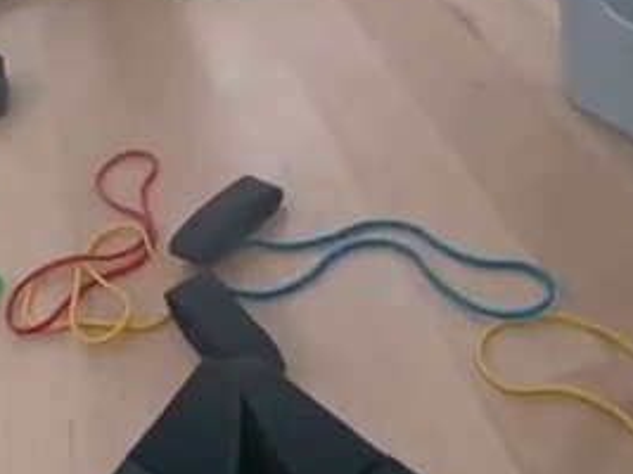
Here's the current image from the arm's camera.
<question>distance from camera to pixel x=174, y=332?</question>
<answer>32.6 cm.</answer>
<question>Tell me the distance from the camera to pixel x=501, y=302.</question>
<answer>31.7 cm.</answer>
<question>Quick one: depth of pixel x=627, y=247?</question>
<answer>32.8 cm.</answer>
<question>So how far away from us is pixel x=235, y=406 in this picture?</question>
<answer>8.6 cm.</answer>
<question>Give me the range from the camera to pixel x=162, y=349.</question>
<answer>32.0 cm.</answer>
<question>What's the distance to pixel x=183, y=193 from the camera position?</question>
<answer>38.8 cm.</answer>
<question>Taking depth into account, what's the distance between pixel x=174, y=332 and pixel x=183, y=193?</question>
<answer>8.9 cm.</answer>
<question>what is distance of pixel x=302, y=86 to the camera</question>
<answer>43.6 cm.</answer>
